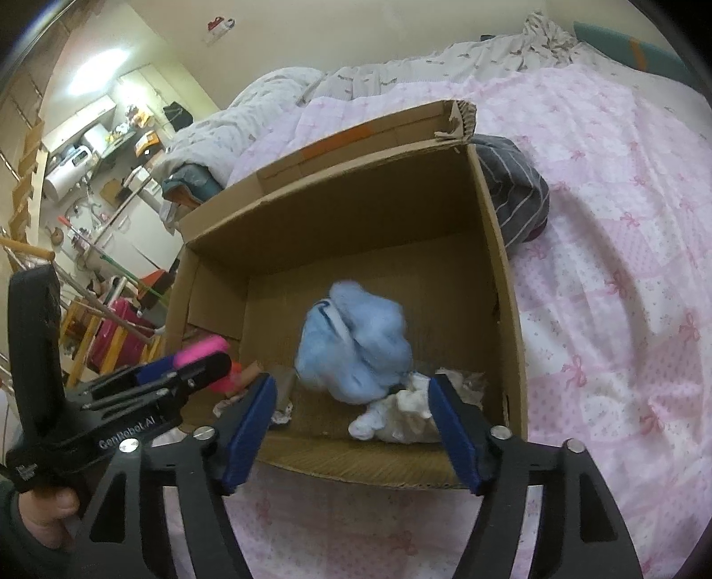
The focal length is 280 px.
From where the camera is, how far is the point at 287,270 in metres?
0.31

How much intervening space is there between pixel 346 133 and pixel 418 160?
20.8 cm

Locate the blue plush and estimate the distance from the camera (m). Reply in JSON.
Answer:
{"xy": [356, 343], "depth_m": 0.185}

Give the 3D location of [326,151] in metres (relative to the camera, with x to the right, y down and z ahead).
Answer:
(-0.039, -0.188, 0.339)

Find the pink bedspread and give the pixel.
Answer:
(624, 267)

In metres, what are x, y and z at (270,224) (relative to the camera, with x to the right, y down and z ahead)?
(-0.074, -0.057, 0.228)

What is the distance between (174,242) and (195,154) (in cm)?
238.8

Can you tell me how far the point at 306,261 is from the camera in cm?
29.1

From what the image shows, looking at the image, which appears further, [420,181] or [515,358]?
[420,181]

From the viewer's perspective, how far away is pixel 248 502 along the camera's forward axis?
188 mm

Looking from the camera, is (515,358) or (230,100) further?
(230,100)

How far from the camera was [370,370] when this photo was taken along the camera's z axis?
0.606 ft

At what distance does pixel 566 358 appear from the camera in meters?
0.16

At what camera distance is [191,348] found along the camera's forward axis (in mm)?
164

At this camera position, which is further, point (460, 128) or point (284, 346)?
point (284, 346)

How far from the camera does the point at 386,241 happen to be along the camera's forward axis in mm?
252

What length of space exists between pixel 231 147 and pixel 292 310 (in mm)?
520

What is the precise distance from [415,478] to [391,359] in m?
0.09

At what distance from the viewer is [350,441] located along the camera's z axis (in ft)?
0.64
